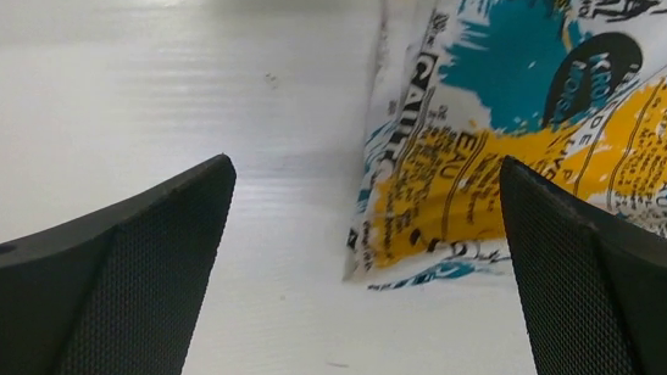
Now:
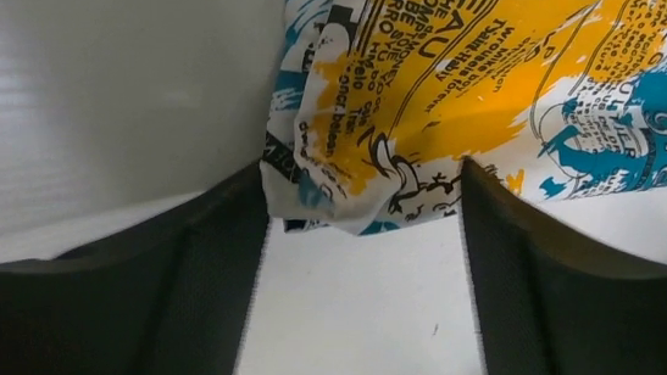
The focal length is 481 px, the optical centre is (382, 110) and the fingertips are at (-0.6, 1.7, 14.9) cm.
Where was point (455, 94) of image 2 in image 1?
[480, 199]
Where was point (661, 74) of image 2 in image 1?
out of view
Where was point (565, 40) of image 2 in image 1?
[580, 164]
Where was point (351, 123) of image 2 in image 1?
[399, 224]
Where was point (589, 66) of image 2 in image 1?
[612, 182]
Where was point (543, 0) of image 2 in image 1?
[521, 139]
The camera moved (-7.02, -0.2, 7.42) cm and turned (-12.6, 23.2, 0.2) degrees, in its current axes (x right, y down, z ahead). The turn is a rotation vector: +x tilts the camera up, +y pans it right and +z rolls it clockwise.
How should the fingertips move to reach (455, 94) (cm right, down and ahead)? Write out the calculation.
Match in image 1: (480, 199)
Lens distortion: small
Without the rotation = (480, 199) rotated by (12.6, -23.2, -0.2) degrees = (282, 91)
Parallax in x = 282 - 455 = -173 px
Pixels from centre = 282 - 382 = -100 px
Depth = (focal length * move right - pixels from centre * move ahead) / parallax = (481 * (-7.02) - (-100) * 7.42) / (-173) = (-3376.62 - (-742)) / (-173) = -2634.62 / (-173) = 15.2 cm
Right of the camera = (x - centre x) * depth / focal length = (455 - 382) * 15.2 / 481 = 2.3 cm
Down from the camera = (y - centre y) * depth / focal length = (94 - 110) * 15.2 / 481 = -0.5 cm
Offset = (right, down, depth) - fingertips = (2.3, -0.5, 15.2) - (-0.6, 1.7, 14.9) = (2.9, -2.2, 0.3) cm
Between the fingers? no
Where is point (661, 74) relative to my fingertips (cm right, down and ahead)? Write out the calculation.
Match in image 1: out of view, so can't triangulate
Depth by eye ≈ 21.0 cm
Right of the camera = (x - centre x) * depth / focal length = (661 - 382) * 21.0 / 481 = 12.2 cm
Down from the camera = (y - centre y) * depth / focal length = (74 - 110) * 21.0 / 481 = -1.6 cm
Offset = (right, down, depth) - fingertips = (12.2, -1.6, 21.0) - (-0.6, 1.7, 14.9) = (12.8, -3.3, 6.1) cm
Between the fingers? no
